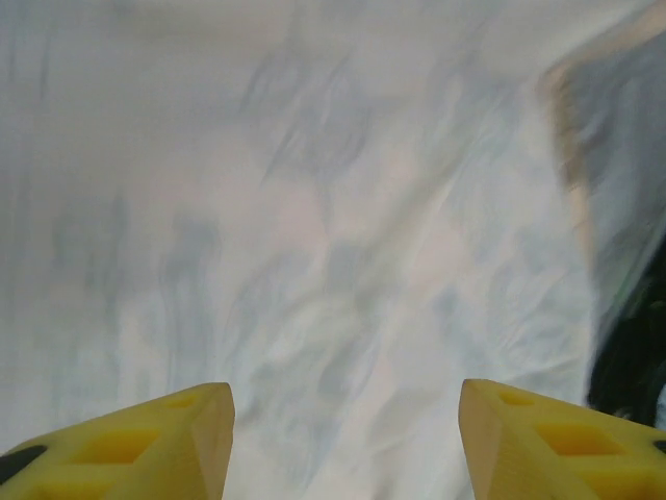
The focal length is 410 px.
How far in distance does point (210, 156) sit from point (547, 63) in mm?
254

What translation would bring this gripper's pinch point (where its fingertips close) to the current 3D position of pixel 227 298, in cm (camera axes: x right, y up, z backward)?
(-5.7, 1.1, -11.1)

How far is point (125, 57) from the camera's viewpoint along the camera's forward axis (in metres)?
0.187

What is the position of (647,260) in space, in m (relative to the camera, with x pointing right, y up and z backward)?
(0.263, -0.009, -0.343)

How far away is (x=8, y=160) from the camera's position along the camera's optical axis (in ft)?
0.555

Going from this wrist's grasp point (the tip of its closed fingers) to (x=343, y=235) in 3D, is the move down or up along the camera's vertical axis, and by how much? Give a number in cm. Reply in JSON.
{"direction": "up", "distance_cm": 4.3}

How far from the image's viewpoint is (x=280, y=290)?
0.706 ft

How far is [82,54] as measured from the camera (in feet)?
0.591

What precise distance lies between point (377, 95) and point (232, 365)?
171mm

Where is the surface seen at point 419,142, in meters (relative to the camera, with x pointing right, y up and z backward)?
(0.050, 0.067, -0.252)

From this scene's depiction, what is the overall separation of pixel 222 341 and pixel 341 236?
8.4 centimetres

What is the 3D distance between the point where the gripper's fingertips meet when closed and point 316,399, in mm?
138

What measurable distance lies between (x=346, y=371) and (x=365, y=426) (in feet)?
0.117

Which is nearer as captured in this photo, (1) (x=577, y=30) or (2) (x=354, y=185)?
(2) (x=354, y=185)

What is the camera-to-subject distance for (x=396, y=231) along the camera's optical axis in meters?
0.245

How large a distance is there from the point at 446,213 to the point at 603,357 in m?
0.183

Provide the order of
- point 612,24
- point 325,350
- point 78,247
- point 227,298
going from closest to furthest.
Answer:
point 78,247, point 227,298, point 325,350, point 612,24

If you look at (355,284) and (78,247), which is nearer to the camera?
(78,247)

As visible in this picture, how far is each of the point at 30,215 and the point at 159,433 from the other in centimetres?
15.2

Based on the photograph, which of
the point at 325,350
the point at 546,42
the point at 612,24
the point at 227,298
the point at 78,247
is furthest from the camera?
the point at 612,24

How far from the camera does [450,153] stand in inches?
10.26

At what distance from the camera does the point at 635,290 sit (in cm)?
33.5

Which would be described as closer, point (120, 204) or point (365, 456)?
point (120, 204)

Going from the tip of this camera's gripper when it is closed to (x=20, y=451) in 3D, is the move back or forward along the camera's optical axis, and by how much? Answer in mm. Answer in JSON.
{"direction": "back", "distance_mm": 30}

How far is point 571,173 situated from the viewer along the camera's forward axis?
1.006 feet

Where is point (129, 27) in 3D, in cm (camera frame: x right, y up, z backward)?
(-9.7, 10.4, -18.8)

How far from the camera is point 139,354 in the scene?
7.39 inches
